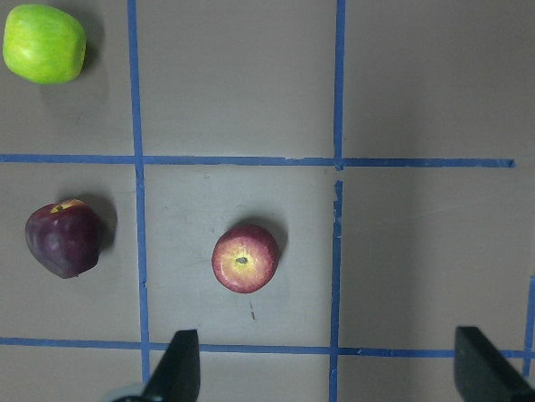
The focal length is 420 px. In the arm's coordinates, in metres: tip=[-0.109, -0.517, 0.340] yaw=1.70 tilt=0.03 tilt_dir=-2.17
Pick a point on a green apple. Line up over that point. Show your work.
Green apple: at (45, 39)
Going straight down, the gripper lands at: (311, 207)
Offset right in the image: about -0.270 m
Offset up in the image: about 0.190 m
Image right, in the arm's axes = (cos(yaw), sin(yaw)) = (cos(1.70), sin(1.70)) = (-0.129, 0.992)
Image up, in the arm's axes = (-sin(yaw), cos(yaw)) = (-0.992, -0.129)
Move = offset right * image right + offset up * image up = -0.270 * (-0.129, 0.992) + 0.190 * (-0.992, -0.129) = (-0.154, -0.292) m
New position = tip + move = (-0.109, -0.517) + (-0.154, -0.292) = (-0.263, -0.809) m
Length of the move = sqrt((-0.154)^2 + (-0.292)^2) = 0.330 m
Lined up to begin with (within 0.02 m)? 0.330 >= 0.02, so no
